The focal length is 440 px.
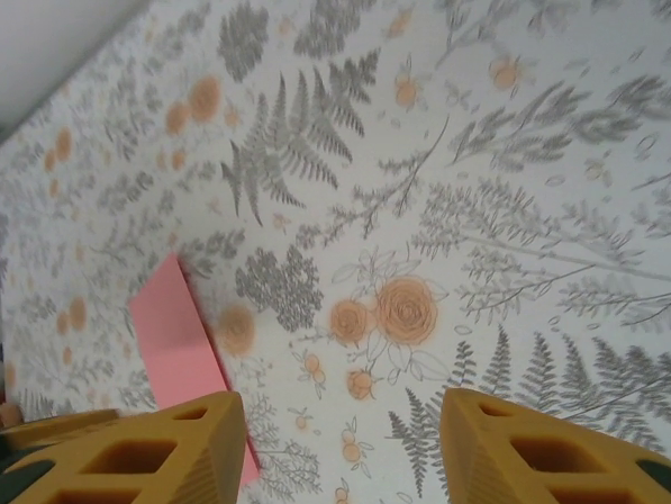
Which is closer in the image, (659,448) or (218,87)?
(659,448)

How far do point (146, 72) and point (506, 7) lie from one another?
341 mm

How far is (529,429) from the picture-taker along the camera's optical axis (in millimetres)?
73

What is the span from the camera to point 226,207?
355 mm

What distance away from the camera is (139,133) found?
0.43m

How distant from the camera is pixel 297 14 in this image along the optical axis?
0.32m

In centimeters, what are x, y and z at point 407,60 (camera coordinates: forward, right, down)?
(26.4, 4.3, -11.5)

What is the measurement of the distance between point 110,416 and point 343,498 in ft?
0.54

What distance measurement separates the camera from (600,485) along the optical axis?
58 millimetres

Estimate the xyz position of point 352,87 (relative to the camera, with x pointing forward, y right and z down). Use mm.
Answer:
(287, 11, -107)

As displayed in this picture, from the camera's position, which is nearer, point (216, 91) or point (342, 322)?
point (342, 322)

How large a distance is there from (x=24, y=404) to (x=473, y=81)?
65.8 centimetres

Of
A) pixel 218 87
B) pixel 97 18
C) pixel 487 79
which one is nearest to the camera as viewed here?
pixel 487 79

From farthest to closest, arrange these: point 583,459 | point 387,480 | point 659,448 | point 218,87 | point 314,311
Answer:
point 218,87 > point 314,311 > point 387,480 > point 659,448 > point 583,459

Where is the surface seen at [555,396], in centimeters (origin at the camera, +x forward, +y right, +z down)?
(21.2, 10.7, 7.0)

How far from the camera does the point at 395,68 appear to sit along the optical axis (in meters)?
0.27

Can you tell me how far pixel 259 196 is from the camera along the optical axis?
13.15 inches

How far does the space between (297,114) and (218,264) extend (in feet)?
0.44

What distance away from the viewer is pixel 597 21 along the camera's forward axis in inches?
8.10

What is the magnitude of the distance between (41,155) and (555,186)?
1.997 ft

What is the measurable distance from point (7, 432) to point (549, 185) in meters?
0.33

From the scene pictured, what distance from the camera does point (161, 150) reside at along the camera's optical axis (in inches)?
16.18

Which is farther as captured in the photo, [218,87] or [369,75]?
[218,87]
